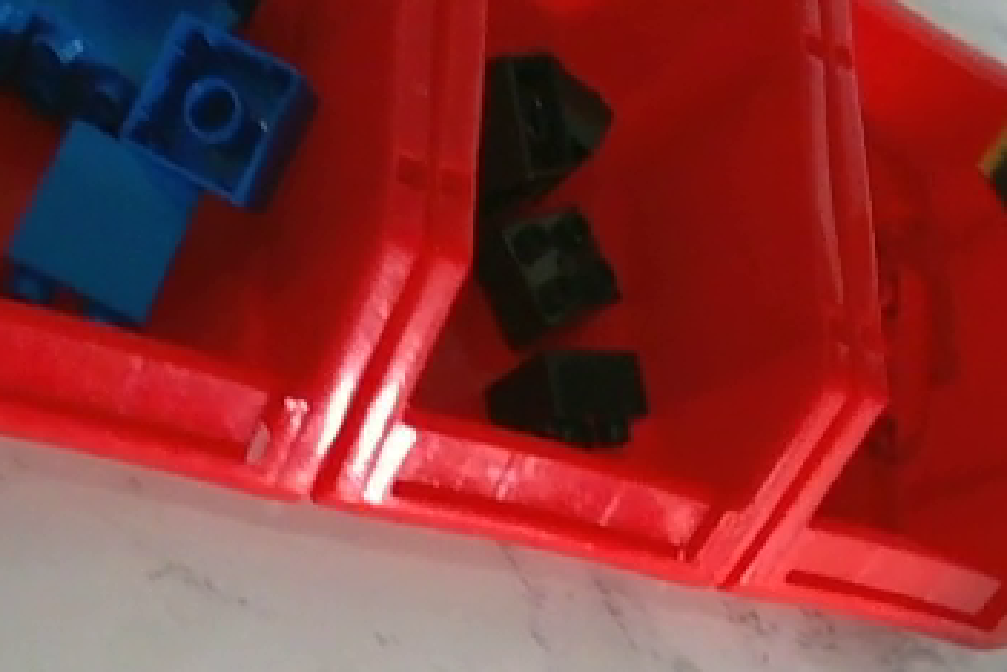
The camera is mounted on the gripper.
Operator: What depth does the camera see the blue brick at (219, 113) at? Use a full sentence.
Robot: The blue brick at (219, 113) appears at a camera distance of 25 centimetres.
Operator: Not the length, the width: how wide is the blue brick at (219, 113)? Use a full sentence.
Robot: The width across the blue brick at (219, 113) works out to 4 centimetres.
